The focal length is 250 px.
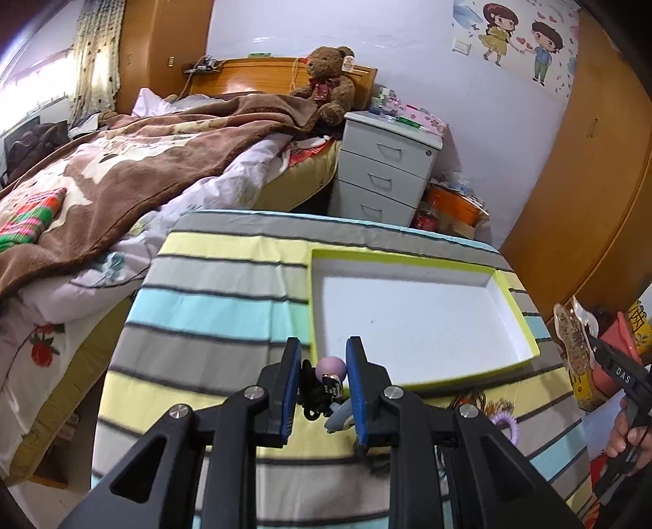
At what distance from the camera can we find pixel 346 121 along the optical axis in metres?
0.854

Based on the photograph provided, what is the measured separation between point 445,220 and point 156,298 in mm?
1246

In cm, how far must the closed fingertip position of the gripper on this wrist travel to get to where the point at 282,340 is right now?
9.7

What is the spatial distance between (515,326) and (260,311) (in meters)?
0.324

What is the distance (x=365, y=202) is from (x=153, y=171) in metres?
0.848

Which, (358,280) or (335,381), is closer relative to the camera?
(335,381)

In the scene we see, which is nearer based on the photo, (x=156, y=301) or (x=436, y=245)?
(x=156, y=301)

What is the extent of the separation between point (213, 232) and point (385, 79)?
1348 mm

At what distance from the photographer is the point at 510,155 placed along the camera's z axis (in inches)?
37.61

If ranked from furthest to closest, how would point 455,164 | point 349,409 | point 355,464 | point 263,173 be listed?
point 455,164
point 263,173
point 355,464
point 349,409

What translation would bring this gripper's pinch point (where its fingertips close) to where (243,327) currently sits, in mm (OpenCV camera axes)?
(-73, 9, 91)

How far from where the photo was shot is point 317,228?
348 millimetres

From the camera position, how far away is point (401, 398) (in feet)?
0.233

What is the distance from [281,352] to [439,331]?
0.566ft

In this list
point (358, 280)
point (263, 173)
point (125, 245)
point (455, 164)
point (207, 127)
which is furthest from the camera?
point (455, 164)

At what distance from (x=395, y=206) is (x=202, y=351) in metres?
0.996

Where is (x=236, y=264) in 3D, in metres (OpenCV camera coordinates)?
(-0.098, -0.018, 0.275)

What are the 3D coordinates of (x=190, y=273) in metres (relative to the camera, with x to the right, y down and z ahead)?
(-0.148, -0.008, 0.254)

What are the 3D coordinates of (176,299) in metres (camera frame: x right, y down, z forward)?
(-0.150, 0.020, 0.226)

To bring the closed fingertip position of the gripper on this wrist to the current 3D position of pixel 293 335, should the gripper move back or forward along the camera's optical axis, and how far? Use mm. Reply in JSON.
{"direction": "forward", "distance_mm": 93}

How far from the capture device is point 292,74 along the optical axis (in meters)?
1.127

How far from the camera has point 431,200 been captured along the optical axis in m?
1.104

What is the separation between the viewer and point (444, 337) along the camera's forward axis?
24.8 cm

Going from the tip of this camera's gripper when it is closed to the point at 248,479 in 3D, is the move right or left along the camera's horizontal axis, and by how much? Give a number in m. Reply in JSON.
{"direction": "left", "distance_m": 0.017}

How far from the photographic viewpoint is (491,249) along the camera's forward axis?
0.421 metres

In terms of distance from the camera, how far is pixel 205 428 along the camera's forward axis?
0.198ft

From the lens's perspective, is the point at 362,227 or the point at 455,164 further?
the point at 455,164
